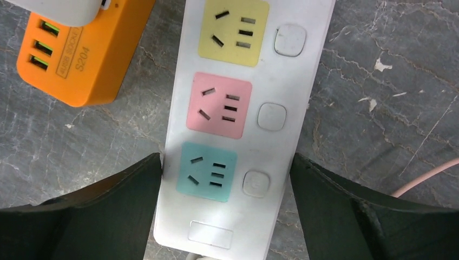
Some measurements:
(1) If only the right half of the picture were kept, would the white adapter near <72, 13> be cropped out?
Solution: Yes
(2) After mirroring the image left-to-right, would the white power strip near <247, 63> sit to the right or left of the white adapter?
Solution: Left
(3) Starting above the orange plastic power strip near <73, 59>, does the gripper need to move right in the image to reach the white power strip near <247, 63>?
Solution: Yes
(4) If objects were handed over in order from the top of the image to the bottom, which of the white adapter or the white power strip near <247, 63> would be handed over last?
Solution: The white power strip
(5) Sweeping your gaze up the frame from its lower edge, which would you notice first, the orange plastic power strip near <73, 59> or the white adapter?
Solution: The orange plastic power strip
